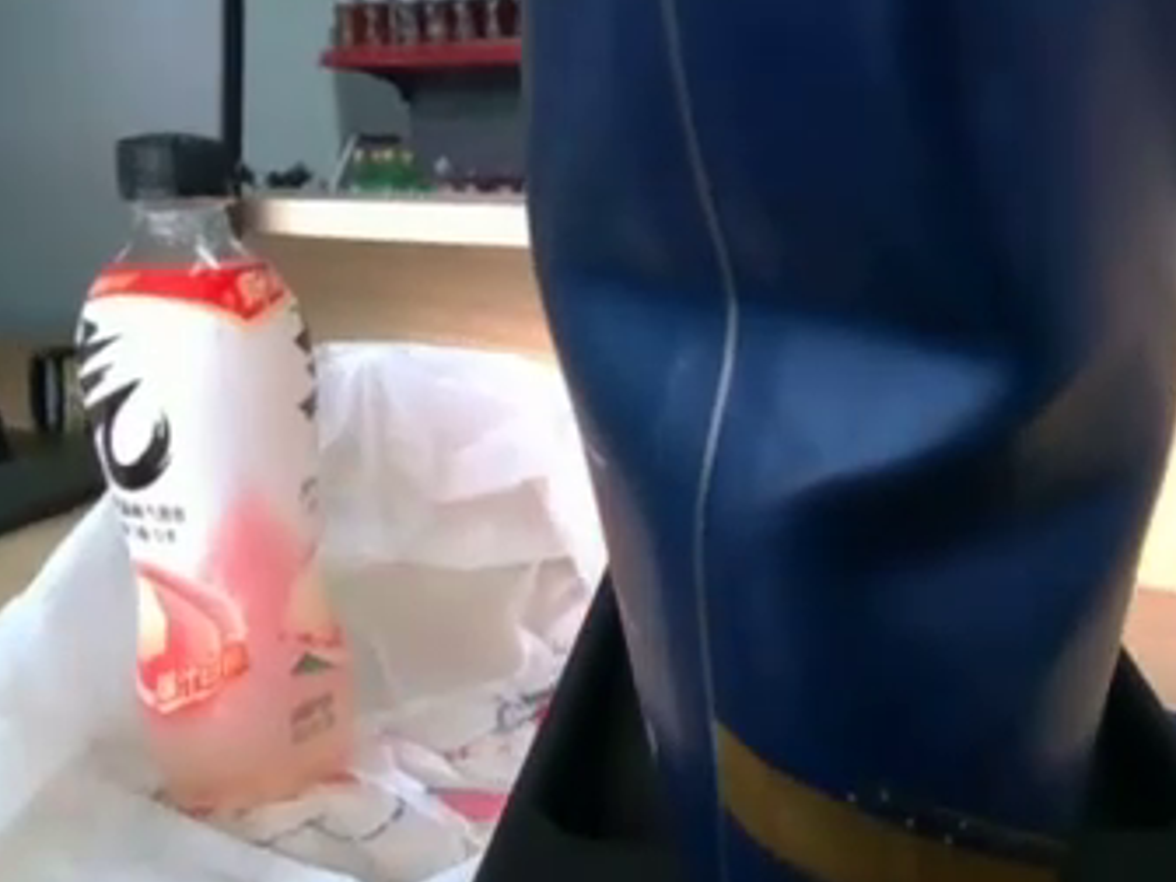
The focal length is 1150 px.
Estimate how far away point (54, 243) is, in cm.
66.1
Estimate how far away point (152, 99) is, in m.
0.63
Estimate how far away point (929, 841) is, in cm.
6.2
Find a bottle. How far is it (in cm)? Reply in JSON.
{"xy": [197, 372], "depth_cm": 33.7}
